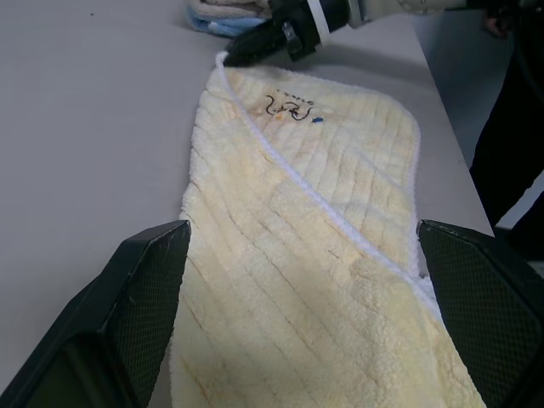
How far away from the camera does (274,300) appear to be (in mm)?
160

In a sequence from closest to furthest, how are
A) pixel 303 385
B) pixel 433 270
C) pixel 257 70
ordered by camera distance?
pixel 433 270 → pixel 303 385 → pixel 257 70

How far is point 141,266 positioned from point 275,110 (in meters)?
0.254

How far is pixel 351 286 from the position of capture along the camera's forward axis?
0.561 ft

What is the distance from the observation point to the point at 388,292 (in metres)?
0.170

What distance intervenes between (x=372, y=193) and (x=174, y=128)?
0.162 m

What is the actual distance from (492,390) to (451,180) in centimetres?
22.0

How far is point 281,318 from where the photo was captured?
0.504ft

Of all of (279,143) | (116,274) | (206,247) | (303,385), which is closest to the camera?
(116,274)

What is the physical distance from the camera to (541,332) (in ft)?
0.187

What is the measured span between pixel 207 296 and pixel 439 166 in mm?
214

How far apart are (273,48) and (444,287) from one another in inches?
12.12

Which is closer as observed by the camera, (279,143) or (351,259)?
(351,259)

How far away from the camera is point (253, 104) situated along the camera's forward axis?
30.5cm

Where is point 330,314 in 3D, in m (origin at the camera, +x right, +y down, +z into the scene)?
(0.028, 0.052, 0.158)

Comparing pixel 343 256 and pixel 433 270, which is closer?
pixel 433 270

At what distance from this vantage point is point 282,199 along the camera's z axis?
0.215 meters

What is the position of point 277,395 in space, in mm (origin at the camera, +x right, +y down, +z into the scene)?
(2, 75, 130)

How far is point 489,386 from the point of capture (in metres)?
0.069

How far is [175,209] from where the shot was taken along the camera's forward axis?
0.209m

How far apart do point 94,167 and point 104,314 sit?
202 mm

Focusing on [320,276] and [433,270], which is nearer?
[433,270]

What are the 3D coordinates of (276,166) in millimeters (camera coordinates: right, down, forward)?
(4, -28, 240)
